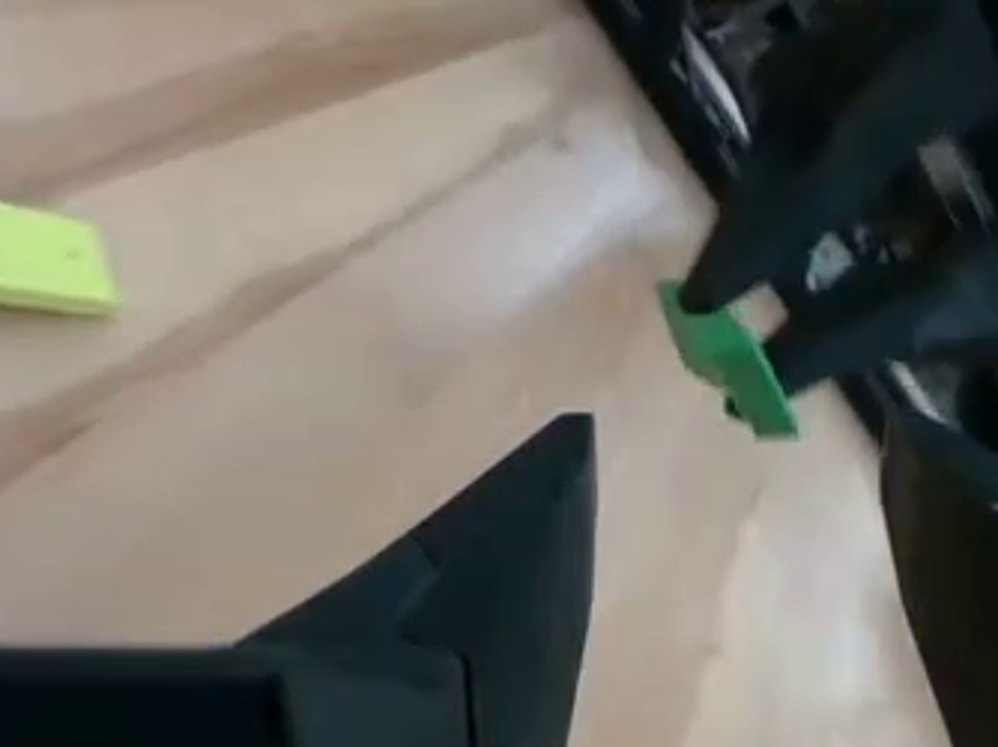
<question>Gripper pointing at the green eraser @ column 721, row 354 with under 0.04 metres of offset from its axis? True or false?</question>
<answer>True.</answer>
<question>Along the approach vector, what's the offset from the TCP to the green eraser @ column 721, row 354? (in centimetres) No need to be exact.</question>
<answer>6 centimetres.</answer>
